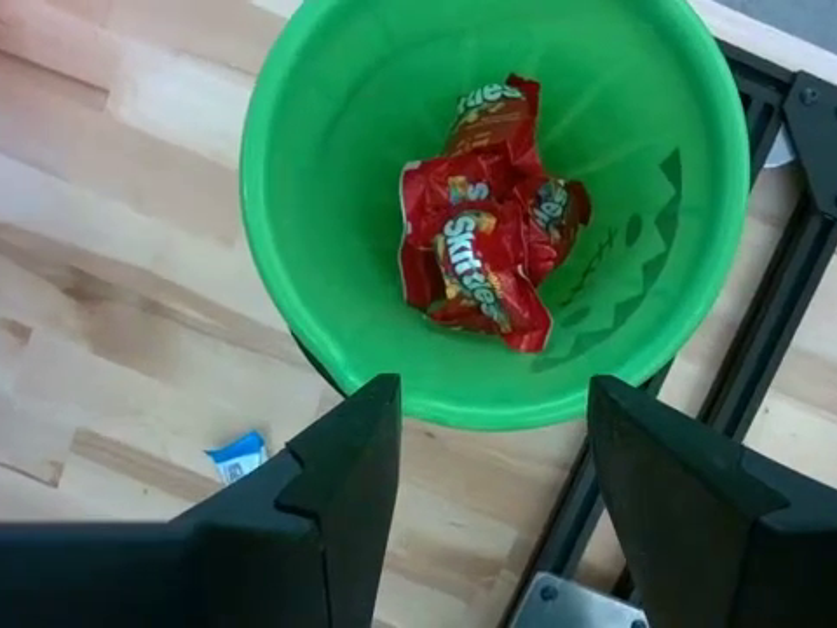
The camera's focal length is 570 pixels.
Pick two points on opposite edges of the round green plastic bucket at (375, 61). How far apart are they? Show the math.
Real size ~ 16.5 cm
Opposite edges: (244, 214), (743, 214)
Size in pixels = 743 - 244 = 499 px
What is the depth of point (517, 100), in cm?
26.0
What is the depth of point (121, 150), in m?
0.319
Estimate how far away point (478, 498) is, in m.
0.337
